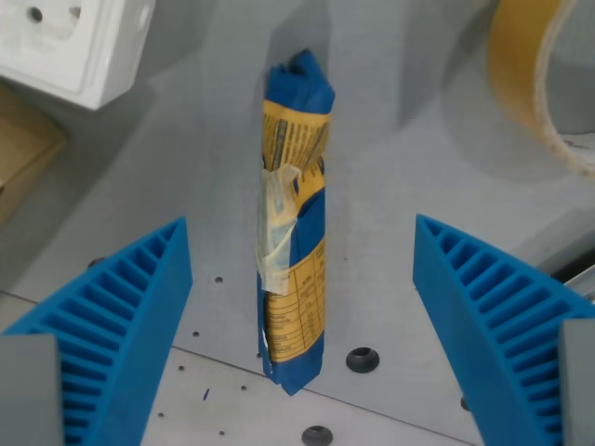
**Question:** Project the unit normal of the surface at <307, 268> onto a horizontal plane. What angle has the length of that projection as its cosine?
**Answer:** Roughly 36°

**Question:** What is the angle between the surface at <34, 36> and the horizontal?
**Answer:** Roughly 55°

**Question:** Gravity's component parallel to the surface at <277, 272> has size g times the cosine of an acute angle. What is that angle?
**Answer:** Roughly 81°

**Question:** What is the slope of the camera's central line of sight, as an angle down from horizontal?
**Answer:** Roughly 64°

